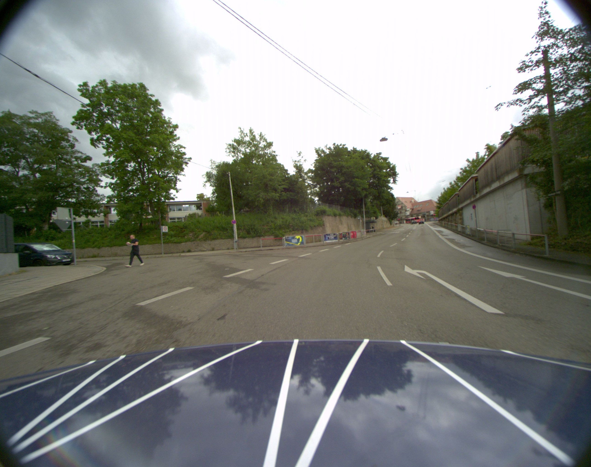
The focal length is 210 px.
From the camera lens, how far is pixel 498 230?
1797cm

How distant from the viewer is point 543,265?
8817 millimetres

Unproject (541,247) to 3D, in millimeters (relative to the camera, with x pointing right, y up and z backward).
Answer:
(13119, -618, -11135)

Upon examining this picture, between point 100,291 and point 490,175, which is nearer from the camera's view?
point 100,291

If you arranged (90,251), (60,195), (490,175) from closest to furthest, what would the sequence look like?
(490,175), (90,251), (60,195)

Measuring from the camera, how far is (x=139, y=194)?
24.7 m

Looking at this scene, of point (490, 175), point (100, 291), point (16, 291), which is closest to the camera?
point (100, 291)

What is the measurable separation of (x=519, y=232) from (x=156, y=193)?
107 feet

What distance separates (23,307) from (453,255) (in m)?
17.9

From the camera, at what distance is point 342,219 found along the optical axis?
33.5 m

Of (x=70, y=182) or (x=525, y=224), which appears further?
(x=70, y=182)

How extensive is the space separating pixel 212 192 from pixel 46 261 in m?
18.3

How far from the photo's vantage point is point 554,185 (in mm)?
10278

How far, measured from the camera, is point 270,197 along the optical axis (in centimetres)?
2392

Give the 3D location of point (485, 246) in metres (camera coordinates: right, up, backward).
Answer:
(13.32, -0.78, -14.64)

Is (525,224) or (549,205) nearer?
(549,205)

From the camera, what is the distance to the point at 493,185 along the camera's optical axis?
17.8 metres

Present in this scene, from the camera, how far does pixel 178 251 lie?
2334cm

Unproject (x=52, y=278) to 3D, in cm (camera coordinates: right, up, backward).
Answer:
(-1127, -197, -957)

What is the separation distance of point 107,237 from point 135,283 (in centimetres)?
2519

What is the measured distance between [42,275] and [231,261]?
355 inches

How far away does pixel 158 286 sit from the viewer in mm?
7063

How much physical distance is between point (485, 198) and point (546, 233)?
30.8 ft
